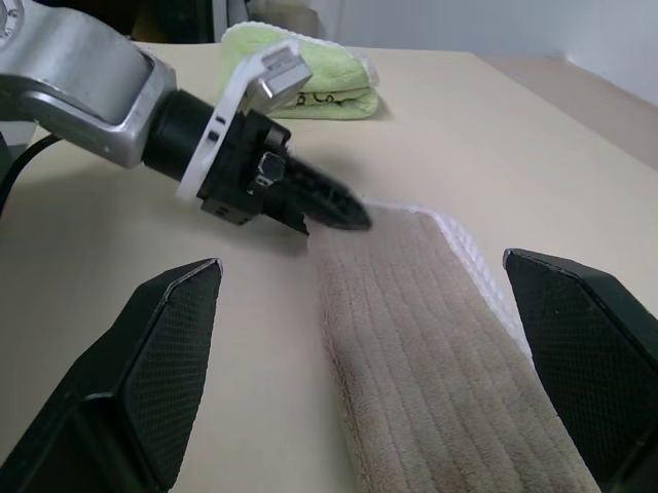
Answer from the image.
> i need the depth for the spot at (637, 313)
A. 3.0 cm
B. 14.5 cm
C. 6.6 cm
C.
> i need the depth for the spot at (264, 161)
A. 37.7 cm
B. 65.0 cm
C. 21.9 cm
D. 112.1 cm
C.
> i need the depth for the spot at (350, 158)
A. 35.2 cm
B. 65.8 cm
A.
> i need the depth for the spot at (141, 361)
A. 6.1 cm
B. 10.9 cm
A.
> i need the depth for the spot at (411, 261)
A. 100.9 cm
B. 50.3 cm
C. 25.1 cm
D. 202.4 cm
C.
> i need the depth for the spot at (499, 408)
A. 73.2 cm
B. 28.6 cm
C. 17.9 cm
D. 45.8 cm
C.
